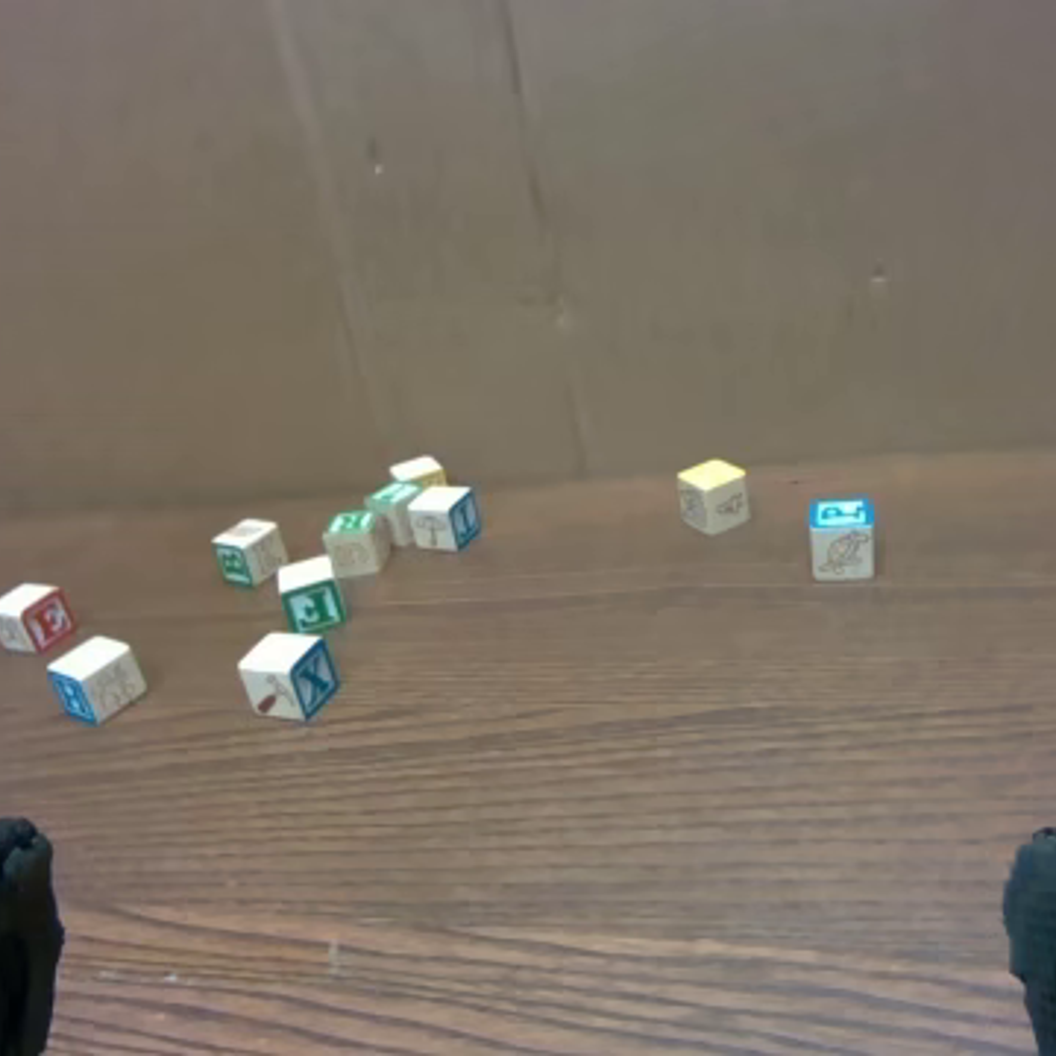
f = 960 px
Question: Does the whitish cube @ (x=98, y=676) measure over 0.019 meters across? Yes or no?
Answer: yes

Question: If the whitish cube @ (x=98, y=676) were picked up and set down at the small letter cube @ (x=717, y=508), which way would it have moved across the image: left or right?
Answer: right

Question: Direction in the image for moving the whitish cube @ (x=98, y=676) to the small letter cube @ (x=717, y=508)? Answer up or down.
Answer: up

